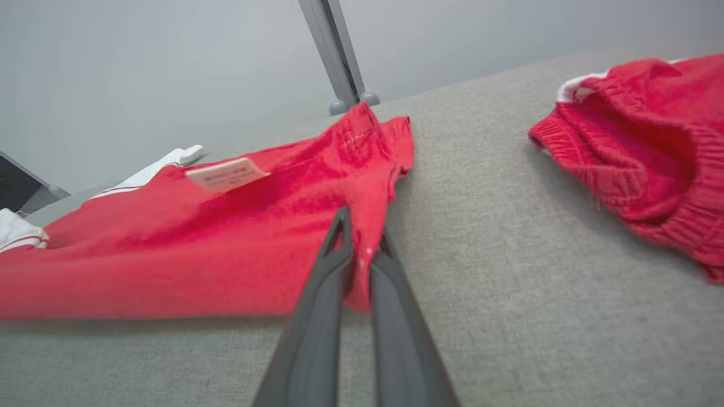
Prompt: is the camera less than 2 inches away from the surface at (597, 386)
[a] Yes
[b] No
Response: [b]

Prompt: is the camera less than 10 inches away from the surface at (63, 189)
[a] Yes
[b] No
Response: [b]

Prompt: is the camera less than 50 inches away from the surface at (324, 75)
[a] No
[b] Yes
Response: [b]

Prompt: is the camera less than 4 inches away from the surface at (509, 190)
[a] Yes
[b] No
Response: [b]

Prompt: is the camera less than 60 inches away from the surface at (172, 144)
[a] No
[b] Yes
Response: [b]

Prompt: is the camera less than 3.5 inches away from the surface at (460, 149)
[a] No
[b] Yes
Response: [a]

